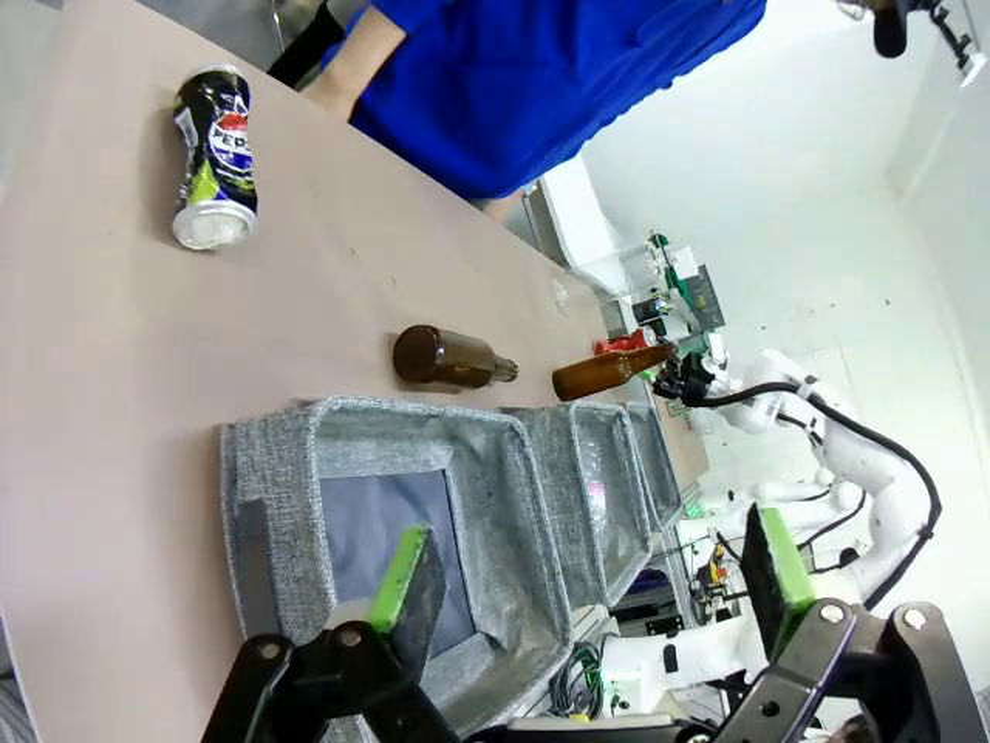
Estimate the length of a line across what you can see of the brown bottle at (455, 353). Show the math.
Actual span ≈ 4.7 cm
Edges: (453, 383), (457, 333)
Span in the image = √((457 − 453)² + (383 − 333)²) = 50 px
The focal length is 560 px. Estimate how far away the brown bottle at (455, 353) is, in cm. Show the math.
Depth = focal length × actual span / span in the image = 560 × 4.7 / 50 = 52.6 cm
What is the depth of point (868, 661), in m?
0.076
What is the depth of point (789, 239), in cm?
326.1
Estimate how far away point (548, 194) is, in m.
1.259
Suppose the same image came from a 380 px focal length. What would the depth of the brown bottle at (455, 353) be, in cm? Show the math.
Depth = focal length × actual span / span in the image = 380 × 4.7 / 50 = 35.7 cm
